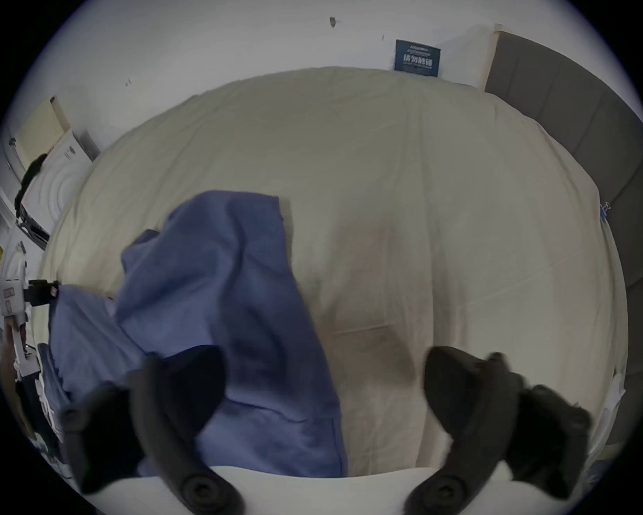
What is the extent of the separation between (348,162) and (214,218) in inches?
4.86

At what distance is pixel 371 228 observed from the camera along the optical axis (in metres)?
0.13

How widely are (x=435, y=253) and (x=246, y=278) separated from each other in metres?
0.13

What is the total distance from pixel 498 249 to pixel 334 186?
0.14 metres

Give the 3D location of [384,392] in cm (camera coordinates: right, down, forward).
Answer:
(3.5, 7.6, 9.1)

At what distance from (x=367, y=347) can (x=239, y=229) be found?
118 millimetres

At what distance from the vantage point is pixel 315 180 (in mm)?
157

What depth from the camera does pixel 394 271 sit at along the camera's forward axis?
11.9 centimetres

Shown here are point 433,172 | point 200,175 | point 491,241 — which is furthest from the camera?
point 200,175

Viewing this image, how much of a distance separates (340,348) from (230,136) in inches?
10.91

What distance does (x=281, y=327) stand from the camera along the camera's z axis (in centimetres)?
11.2

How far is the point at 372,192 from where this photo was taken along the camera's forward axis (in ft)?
0.47

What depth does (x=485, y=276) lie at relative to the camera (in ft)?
0.35

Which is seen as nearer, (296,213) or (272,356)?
(272,356)

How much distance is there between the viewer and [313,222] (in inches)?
5.49

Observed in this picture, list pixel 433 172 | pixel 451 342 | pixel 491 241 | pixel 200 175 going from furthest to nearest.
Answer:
1. pixel 200 175
2. pixel 433 172
3. pixel 491 241
4. pixel 451 342

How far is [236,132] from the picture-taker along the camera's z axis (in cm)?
21.9

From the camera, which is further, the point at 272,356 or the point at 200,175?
the point at 200,175

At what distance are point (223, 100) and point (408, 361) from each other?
1.829ft

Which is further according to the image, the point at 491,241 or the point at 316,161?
the point at 316,161

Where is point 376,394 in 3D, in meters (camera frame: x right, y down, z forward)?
(0.030, 0.077, 0.091)

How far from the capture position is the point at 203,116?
292 millimetres

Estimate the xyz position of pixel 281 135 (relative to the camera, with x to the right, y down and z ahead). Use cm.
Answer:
(-4.6, -13.8, 19.6)
